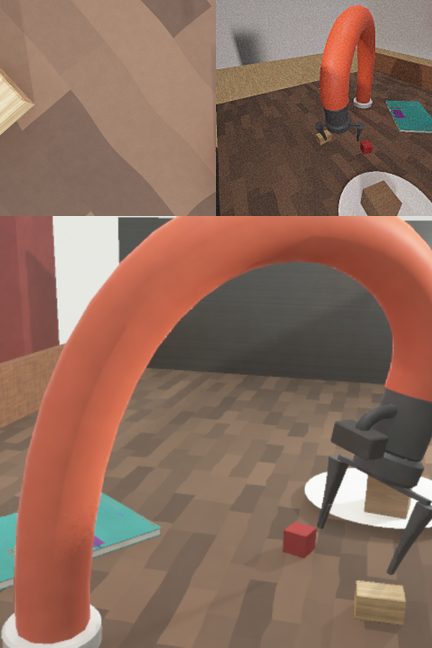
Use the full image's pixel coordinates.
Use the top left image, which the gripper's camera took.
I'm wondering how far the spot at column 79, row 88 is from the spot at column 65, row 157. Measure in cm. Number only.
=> 3.8
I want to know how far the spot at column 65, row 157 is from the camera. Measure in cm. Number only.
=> 15.8
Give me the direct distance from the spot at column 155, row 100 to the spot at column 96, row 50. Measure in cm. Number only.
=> 4.3
